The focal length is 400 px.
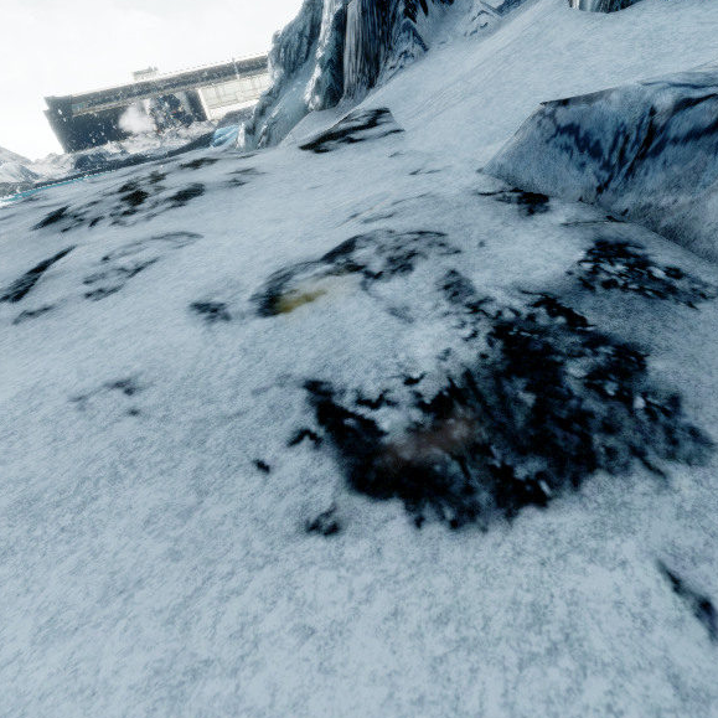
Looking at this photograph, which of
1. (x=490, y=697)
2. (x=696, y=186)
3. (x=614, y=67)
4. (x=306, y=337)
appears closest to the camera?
(x=490, y=697)

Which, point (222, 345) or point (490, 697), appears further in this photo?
point (222, 345)

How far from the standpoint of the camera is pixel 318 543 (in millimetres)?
1034

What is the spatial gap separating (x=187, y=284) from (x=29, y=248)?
148 inches

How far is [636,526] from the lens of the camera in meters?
0.99

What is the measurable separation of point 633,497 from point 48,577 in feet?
5.38

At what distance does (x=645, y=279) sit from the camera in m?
1.83

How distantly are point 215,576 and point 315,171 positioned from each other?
5252mm

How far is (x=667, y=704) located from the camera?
74 centimetres

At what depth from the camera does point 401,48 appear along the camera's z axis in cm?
848

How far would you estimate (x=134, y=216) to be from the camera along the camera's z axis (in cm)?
474

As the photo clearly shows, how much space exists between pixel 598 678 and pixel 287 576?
0.69 m

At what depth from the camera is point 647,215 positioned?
7.51ft

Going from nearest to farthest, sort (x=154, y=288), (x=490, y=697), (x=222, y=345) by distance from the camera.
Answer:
(x=490, y=697)
(x=222, y=345)
(x=154, y=288)

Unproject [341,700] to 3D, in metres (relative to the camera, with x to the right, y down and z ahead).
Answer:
(-0.03, 0.69, 0.81)

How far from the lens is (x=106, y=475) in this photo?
4.65 feet

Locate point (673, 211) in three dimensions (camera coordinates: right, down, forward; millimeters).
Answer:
(1742, -816, 2167)

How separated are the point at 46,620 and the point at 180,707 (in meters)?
0.48

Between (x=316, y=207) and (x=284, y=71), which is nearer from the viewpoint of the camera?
(x=316, y=207)

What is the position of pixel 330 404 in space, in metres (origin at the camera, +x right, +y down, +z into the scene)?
(-0.10, 0.16, 1.41)

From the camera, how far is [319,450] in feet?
4.16

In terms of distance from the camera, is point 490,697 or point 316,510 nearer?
point 490,697

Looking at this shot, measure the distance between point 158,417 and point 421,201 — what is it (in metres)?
2.34
